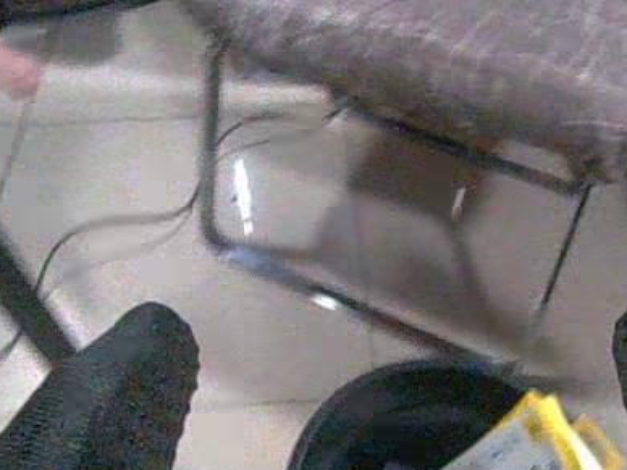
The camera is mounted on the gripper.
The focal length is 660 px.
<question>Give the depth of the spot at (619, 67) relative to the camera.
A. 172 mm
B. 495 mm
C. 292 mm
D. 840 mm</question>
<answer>B</answer>
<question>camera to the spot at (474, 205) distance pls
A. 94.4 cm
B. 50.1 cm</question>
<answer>A</answer>
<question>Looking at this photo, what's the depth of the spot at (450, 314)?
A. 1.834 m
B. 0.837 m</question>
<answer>B</answer>
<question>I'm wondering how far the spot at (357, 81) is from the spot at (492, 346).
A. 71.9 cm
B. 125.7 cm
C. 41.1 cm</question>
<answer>C</answer>
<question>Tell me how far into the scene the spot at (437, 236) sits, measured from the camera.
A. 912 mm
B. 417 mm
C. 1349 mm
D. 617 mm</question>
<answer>A</answer>
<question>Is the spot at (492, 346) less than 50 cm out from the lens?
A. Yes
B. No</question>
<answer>B</answer>
